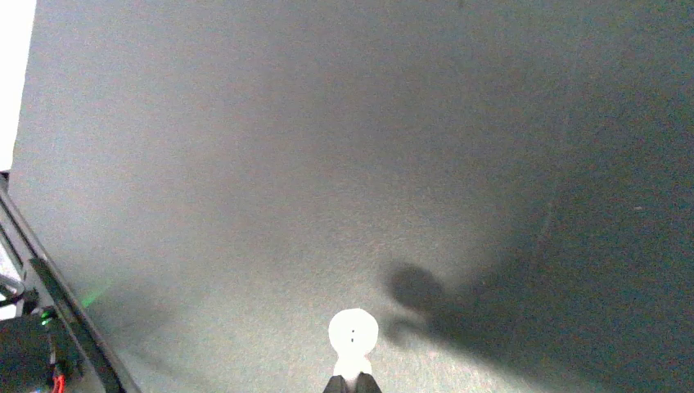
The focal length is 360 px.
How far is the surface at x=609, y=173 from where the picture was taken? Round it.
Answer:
10 centimeters
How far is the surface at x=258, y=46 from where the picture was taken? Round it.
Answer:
18 centimeters
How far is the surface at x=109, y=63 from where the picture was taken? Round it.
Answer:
27 centimeters
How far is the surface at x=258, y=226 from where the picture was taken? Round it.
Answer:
18 centimeters
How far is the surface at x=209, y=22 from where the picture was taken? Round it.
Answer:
20 centimeters
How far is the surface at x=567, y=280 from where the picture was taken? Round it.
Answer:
10 centimeters
